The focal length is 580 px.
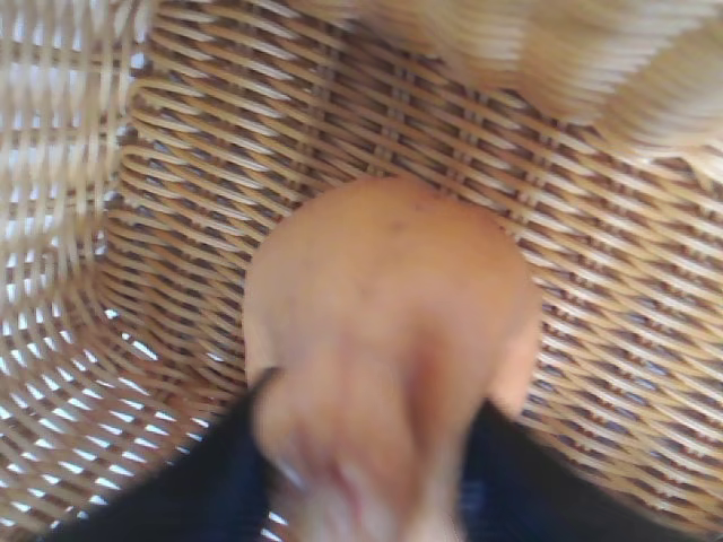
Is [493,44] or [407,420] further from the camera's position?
[493,44]

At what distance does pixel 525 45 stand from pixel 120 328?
0.489ft

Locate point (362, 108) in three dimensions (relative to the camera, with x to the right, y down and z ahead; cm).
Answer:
(-0.1, -4.1, 15.7)

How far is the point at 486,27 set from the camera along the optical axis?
0.396 feet

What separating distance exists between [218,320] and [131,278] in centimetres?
3.1

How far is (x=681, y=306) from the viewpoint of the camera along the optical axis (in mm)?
158

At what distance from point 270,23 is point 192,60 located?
0.081 ft

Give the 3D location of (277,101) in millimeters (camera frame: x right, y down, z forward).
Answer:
(-24, -44, 161)

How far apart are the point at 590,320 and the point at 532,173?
0.045 meters

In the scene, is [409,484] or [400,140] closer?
[409,484]

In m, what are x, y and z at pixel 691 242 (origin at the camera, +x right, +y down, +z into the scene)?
(0.085, -0.004, 0.152)

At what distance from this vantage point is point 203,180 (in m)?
0.171

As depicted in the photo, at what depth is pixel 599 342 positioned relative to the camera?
0.165 metres

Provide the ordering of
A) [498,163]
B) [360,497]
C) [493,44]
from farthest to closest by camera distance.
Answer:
[498,163], [493,44], [360,497]

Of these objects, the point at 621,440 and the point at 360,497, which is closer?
the point at 360,497

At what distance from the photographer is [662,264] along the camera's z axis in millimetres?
155

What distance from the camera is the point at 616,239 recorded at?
0.155 meters

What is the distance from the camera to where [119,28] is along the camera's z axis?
156 mm

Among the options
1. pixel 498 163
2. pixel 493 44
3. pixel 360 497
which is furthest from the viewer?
pixel 498 163

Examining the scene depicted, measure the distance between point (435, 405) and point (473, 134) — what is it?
0.266 feet

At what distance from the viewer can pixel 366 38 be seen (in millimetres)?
152

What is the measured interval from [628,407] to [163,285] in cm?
14.4

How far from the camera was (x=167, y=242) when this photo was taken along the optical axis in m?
0.178
